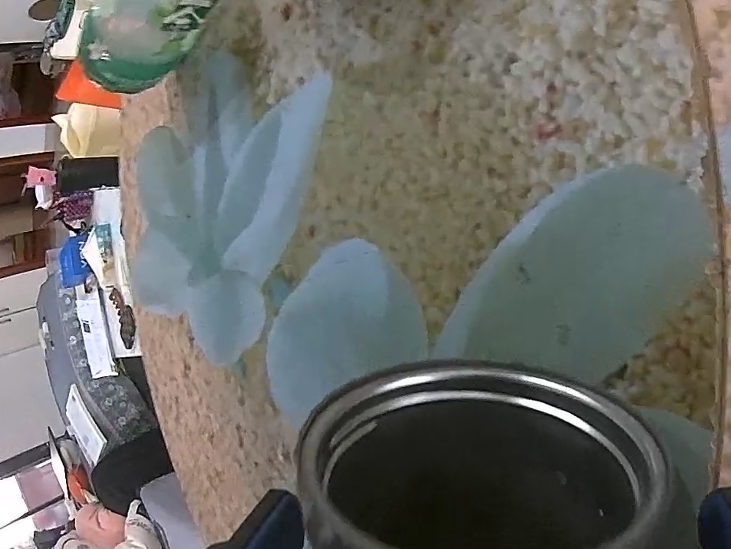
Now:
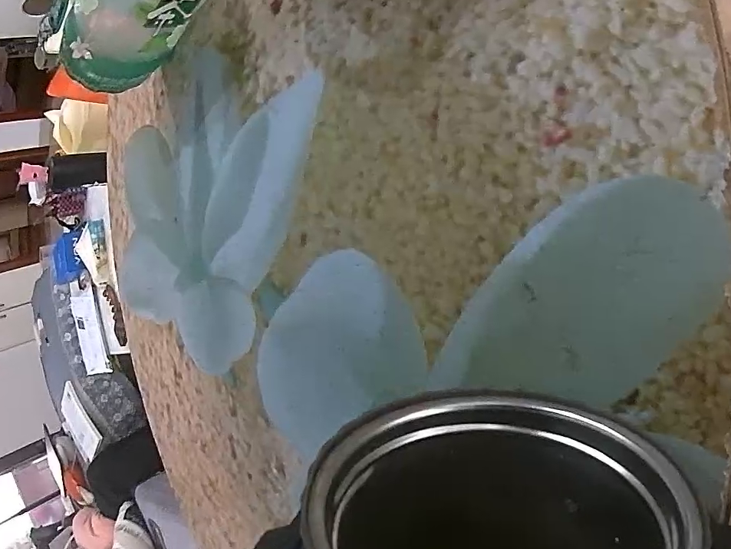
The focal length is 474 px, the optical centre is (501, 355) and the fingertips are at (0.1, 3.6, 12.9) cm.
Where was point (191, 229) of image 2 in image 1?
[204, 223]
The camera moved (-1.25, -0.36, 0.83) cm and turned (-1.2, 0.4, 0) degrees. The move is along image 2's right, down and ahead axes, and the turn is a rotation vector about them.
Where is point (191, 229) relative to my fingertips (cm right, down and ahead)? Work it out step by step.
In image 1: (204, 223)
Lens distortion: too large to triangulate
Estimated depth ~ 17.9 cm
Right of the camera ~ -14.4 cm
Down from the camera ~ -5.8 cm
From the fingertips = (right, down, depth) - fingertips = (-14.4, -5.8, 17.9) - (0.1, 3.6, 12.9) = (-14.5, -9.4, 5.0) cm
Between the fingers? no
